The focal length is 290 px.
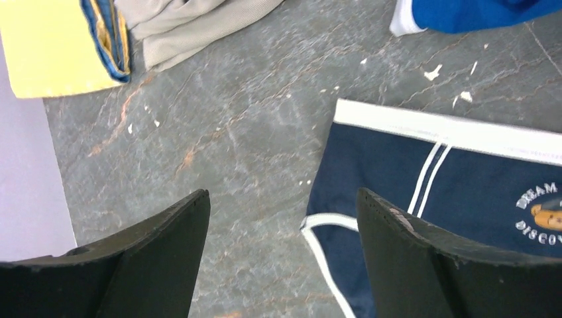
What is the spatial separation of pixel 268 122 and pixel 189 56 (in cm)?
10.8

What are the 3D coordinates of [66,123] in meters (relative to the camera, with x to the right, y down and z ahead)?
(-0.305, -0.051, 0.396)

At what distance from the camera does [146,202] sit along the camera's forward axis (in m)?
0.336

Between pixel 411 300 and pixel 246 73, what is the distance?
21.5cm

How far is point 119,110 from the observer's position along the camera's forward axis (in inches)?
13.29

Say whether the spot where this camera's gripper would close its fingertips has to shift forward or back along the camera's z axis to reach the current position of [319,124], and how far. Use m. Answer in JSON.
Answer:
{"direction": "forward", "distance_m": 0.076}

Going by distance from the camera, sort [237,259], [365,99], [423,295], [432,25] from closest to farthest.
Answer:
[423,295], [432,25], [365,99], [237,259]

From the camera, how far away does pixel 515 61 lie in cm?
16.5

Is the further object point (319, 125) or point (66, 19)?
point (66, 19)

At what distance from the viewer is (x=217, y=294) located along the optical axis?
11.84 inches

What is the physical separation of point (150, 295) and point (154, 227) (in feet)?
0.069

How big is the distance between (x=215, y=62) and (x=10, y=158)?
1.252ft

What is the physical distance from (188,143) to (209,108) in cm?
4.6

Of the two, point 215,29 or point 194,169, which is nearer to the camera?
point 215,29

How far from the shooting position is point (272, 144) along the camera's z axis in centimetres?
24.7

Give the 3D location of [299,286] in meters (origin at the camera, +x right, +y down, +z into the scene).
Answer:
(0.012, 0.112, 0.253)

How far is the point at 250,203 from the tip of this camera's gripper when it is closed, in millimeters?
122

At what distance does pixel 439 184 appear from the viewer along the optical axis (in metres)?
0.189

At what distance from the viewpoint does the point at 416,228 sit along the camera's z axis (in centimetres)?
9.3

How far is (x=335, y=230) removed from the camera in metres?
0.229

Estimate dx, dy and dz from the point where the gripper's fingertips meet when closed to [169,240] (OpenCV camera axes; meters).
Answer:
(-0.037, 0.009, -0.053)

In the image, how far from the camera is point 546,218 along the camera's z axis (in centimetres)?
16.5

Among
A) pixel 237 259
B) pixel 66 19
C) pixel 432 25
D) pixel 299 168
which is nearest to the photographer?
pixel 432 25

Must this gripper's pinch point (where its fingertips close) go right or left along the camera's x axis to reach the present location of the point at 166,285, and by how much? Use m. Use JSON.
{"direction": "left", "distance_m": 0.037}

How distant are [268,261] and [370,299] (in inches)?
3.66

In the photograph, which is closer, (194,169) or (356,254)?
(356,254)

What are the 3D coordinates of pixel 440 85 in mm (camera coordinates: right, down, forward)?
(100, -48, 184)
